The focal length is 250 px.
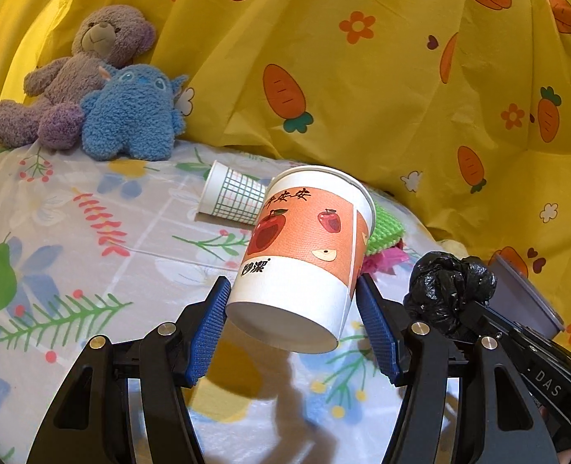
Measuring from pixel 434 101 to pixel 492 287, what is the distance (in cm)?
43.3

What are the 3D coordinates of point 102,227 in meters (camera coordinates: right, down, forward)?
(-0.190, -0.002, 0.212)

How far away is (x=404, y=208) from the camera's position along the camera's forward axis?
56.5cm

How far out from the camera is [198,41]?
14.41 inches

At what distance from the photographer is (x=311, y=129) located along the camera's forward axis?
526 millimetres

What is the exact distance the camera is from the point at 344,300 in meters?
0.100

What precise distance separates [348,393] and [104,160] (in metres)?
0.427

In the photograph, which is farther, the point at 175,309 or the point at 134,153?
the point at 134,153

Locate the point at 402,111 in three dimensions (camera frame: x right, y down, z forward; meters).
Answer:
(0.235, -0.241, 0.427)

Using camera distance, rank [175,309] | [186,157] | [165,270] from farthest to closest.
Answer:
[186,157], [165,270], [175,309]

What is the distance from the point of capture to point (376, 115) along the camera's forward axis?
17.86 inches

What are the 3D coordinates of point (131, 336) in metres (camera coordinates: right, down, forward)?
(-0.109, 0.076, 0.144)

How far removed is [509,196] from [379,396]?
0.768 m

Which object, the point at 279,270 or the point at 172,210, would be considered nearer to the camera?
the point at 279,270

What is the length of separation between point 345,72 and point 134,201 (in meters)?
0.461

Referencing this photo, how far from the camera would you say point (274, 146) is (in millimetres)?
550

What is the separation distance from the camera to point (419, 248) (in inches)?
17.06

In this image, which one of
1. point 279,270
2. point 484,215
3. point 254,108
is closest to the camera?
point 279,270

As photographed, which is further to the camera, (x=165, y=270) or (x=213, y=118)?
(x=213, y=118)

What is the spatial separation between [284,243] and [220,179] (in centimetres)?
19.2

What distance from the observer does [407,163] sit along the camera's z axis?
1.629 feet

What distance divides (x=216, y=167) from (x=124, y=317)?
0.619 feet

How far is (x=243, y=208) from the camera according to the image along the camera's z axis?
0.285 meters
